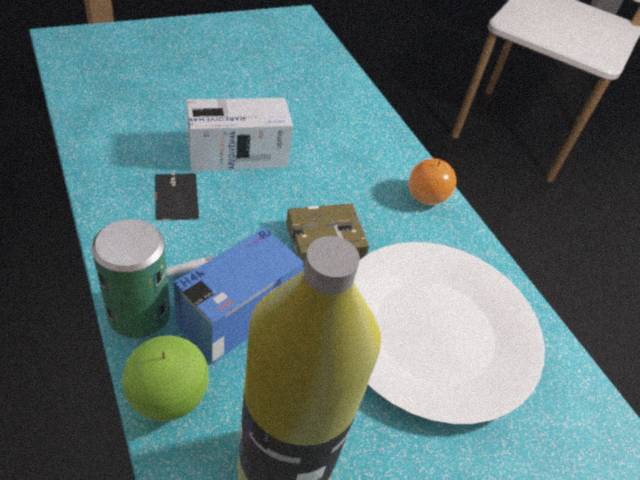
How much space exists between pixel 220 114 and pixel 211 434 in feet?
1.352

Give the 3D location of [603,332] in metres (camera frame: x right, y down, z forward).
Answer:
(0.825, 0.269, 1.731)

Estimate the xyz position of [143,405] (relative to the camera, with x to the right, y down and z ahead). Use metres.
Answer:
(-0.158, 0.149, 0.534)

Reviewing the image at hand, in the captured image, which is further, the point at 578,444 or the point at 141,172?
the point at 141,172

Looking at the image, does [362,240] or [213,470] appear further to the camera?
[362,240]

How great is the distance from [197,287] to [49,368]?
1.027m

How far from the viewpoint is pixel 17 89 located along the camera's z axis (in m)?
2.108

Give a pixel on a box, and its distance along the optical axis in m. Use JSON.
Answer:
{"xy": [231, 292], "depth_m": 0.592}

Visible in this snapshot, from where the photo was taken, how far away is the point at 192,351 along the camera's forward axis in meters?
0.558

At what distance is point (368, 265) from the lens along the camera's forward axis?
72.1 centimetres

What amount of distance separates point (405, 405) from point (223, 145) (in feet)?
1.341

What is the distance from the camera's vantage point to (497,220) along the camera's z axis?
1988mm

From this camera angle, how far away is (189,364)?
0.546 metres

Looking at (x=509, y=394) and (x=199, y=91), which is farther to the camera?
(x=199, y=91)

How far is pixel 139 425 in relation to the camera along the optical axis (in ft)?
1.873

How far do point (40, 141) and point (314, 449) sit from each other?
1.834 metres

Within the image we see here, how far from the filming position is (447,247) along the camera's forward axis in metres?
0.756

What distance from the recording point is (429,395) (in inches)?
24.48
